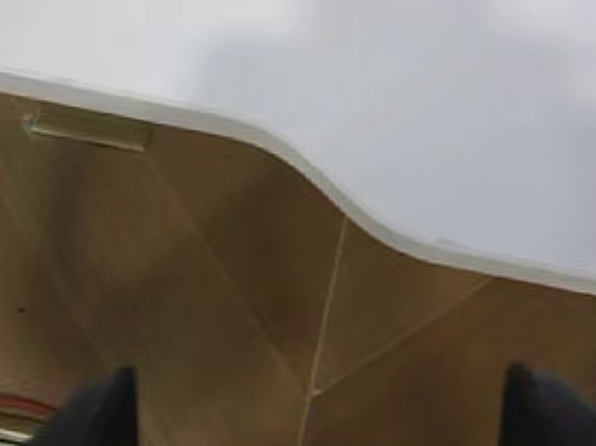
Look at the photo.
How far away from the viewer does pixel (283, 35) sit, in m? 0.301 m.
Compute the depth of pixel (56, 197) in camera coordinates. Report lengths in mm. 1133 mm.
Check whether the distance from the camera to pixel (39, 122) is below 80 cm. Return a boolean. False
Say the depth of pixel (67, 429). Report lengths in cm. 10.3 cm.
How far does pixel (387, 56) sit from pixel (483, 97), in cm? 3.0 cm.
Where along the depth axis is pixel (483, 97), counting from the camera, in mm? 296 mm.
